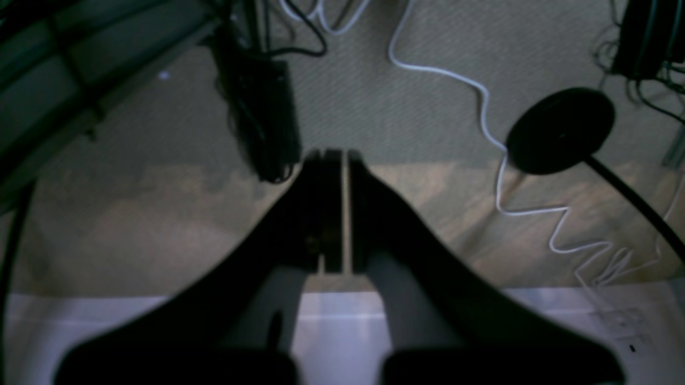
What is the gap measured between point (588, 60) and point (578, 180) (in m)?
0.308

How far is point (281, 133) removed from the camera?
21.88 inches

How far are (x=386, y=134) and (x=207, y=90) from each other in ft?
1.121

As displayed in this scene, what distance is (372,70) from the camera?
513 millimetres

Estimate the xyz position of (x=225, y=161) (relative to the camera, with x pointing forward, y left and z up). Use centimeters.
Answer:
(61.3, 24.6, 6.7)

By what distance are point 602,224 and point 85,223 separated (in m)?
1.368

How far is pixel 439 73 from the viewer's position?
524 millimetres

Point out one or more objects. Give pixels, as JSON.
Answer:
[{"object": "white cable", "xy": [485, 117]}]

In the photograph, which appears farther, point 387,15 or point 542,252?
point 542,252

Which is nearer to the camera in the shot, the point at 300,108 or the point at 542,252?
the point at 300,108

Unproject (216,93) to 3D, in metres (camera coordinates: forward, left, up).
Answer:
(0.520, 0.225, 0.176)

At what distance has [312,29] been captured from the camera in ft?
1.522

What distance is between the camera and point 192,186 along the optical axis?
2.128 feet

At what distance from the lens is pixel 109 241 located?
0.755 m

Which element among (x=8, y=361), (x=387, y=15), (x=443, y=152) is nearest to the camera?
(x=387, y=15)

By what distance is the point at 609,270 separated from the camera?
38.49 inches

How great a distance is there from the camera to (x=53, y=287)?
34.64 inches

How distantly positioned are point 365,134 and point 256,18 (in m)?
0.274
